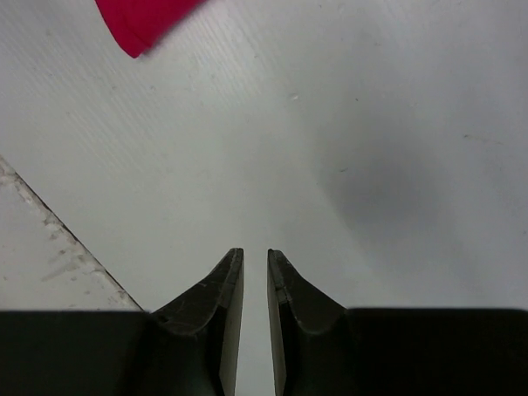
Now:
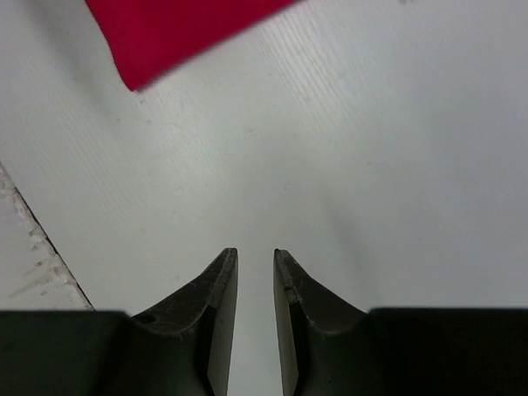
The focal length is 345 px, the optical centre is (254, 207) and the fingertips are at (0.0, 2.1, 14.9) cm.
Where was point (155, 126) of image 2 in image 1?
[158, 98]
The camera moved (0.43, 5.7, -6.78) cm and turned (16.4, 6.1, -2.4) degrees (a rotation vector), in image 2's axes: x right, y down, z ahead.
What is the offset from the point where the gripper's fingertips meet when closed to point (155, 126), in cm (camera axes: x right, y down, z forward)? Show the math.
Match in image 1: (158, 98)
Lens distortion: small
Corrected for the turn = (158, 98) rotated by (-16.4, -6.1, 2.4) degrees = (125, 194)
Shift in y = 194 - 126 = 68 px
Pixels from centre = 194 - 207 = -13 px
Depth = (focal length * move down - pixels from centre * move ahead) / shift = (345 * 5.7 - (-13) * (-6.78)) / 68 = (1966.5 - 88.14) / 68 = 1878.36 / 68 = 27.6 cm
Right of the camera = (x - centre x) * depth / focal length = (155 - 254) * 27.6 / 345 = -7.9 cm
Down from the camera = (y - centre y) * depth / focal length = (126 - 207) * 27.6 / 345 = -6.5 cm
From the fingertips = (right, down, depth) - fingertips = (-7.9, -6.5, 27.6) - (0.0, 2.1, 14.9) = (-7.9, -8.6, 12.7) cm
Would the fingertips close on that exact spot? no
